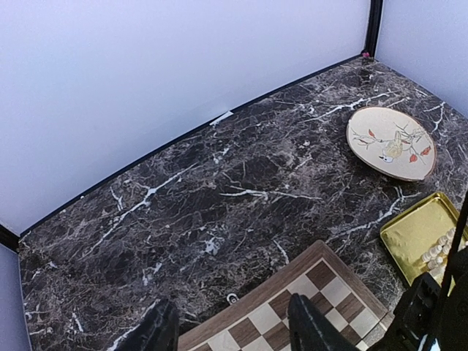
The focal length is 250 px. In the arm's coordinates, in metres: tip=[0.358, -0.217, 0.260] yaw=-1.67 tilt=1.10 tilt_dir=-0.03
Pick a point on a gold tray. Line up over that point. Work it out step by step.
Gold tray: at (413, 232)
Where the gripper would land: (255, 334)
Error right in the image: about 0.264 m
Error up in the image: about 0.116 m
Image right, in the arm's axes = (cos(yaw), sin(yaw)) = (cos(-1.67), sin(-1.67)) = (-0.099, -0.995)
Image up, in the arm's axes = (-sin(yaw), cos(yaw)) = (0.995, -0.099)
Move = error right * image right + error up * image up = 0.264 * (-0.099, -0.995) + 0.116 * (0.995, -0.099) = (0.089, -0.274) m
Goal = tip + move = (0.358, -0.217) + (0.089, -0.274) = (0.447, -0.491) m
Distance to move = sqrt(0.089^2 + (-0.274)^2) = 0.288 m
Lined up to begin with (within 0.02 m)? 0.288 >= 0.02, so no
